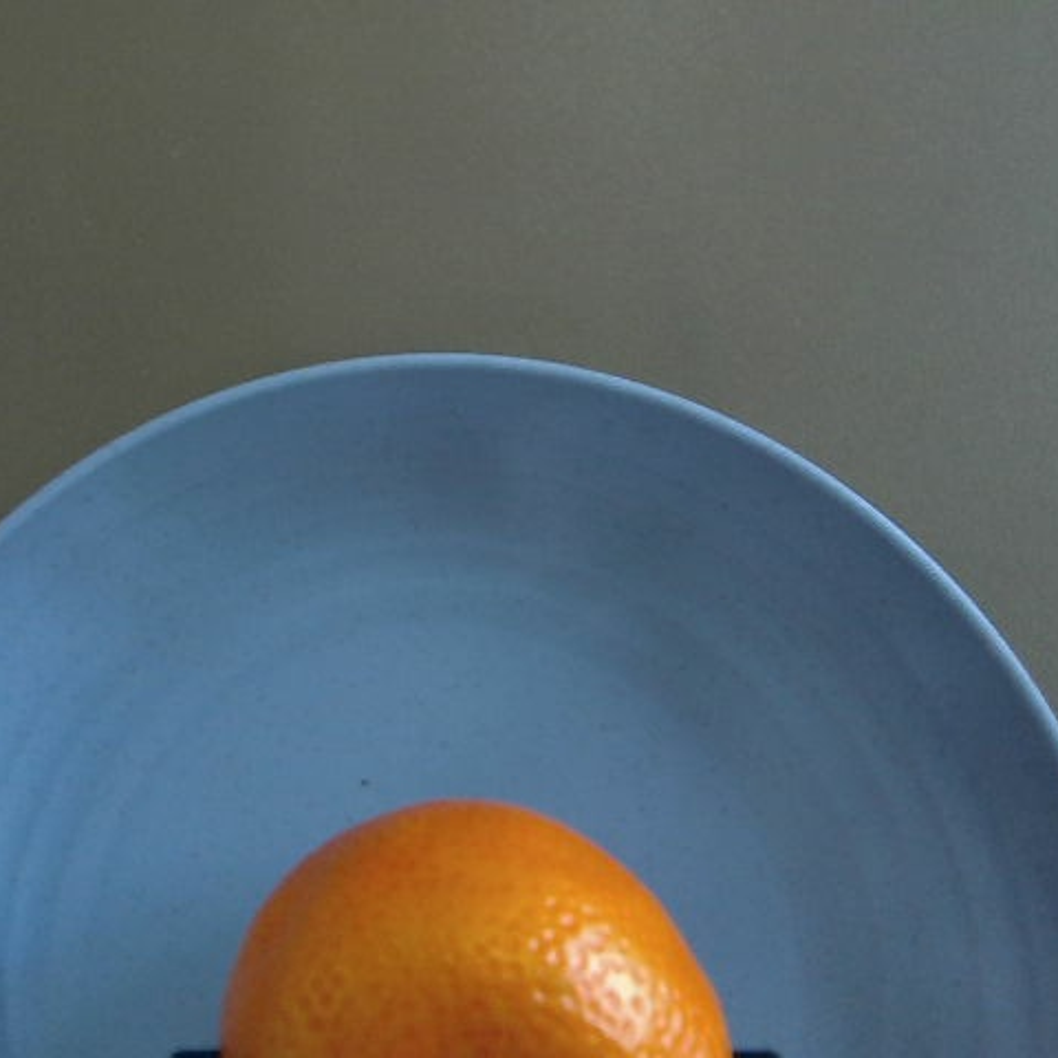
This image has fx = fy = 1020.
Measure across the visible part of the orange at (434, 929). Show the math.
Real span: about 5.4 cm
Opposite edges: (250, 929), (675, 929)
Span in pixels = 675 - 250 = 425 px
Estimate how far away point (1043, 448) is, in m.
0.203
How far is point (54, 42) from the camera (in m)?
0.231
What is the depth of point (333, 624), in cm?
19.9
